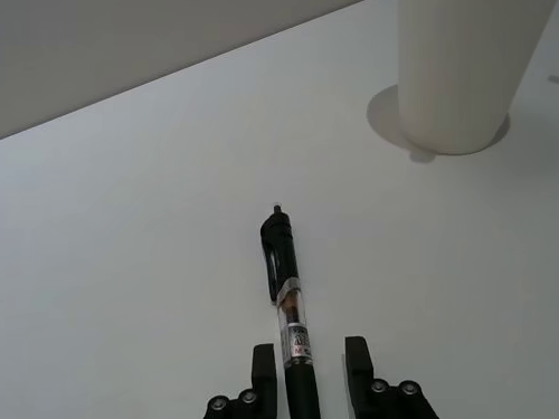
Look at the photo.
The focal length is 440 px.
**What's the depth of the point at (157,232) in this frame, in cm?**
Around 25.6 cm.

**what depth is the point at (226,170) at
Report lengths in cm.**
Around 28.8 cm.

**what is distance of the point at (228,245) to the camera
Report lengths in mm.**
Around 246 mm.

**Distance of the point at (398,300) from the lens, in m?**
Around 0.212 m.

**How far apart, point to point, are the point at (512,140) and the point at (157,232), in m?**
Around 0.234 m.

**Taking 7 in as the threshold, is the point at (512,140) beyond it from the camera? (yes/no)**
Yes.

